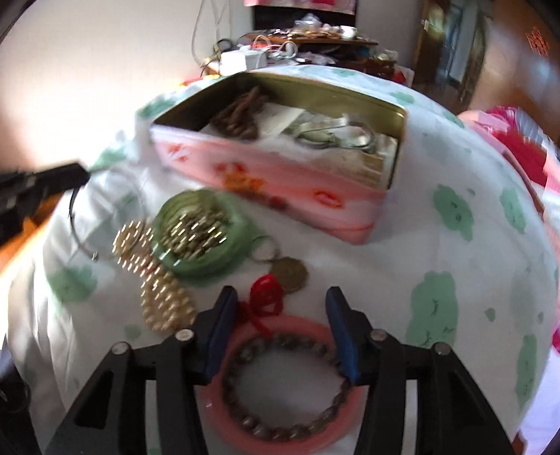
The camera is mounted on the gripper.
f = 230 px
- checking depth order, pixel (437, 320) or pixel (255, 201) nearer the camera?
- Pixel (437, 320).
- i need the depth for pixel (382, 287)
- 12.5 centimetres.
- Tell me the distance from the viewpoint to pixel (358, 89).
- 29.5 centimetres.
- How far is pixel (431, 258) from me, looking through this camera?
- 13.4 centimetres.
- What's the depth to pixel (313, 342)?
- 10.3 centimetres.
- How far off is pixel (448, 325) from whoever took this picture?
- 10.5 centimetres.
